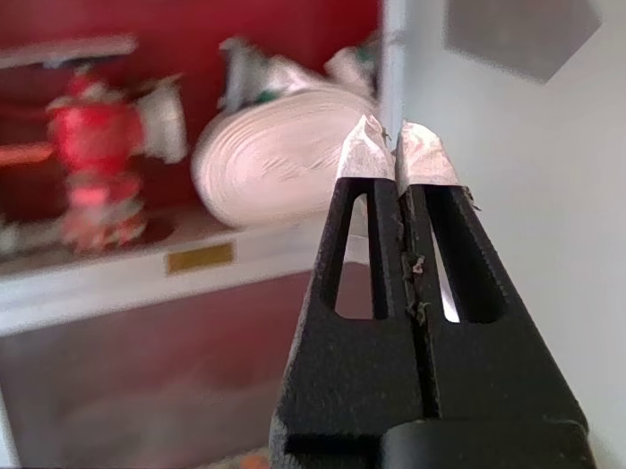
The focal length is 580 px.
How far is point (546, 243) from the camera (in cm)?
55.5
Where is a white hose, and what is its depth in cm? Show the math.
Pixel: (266, 151)
Endpoints: (273, 100), (303, 215)
Apparent size = √((303 − 273)² + (215 − 100)²) = 119 px
Actual size ≈ 17.5 cm
Depth = focal length × actual size / apparent size = 580 × 17.5 / 119 = 85.3 cm
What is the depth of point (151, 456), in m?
0.87
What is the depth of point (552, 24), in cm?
51.4
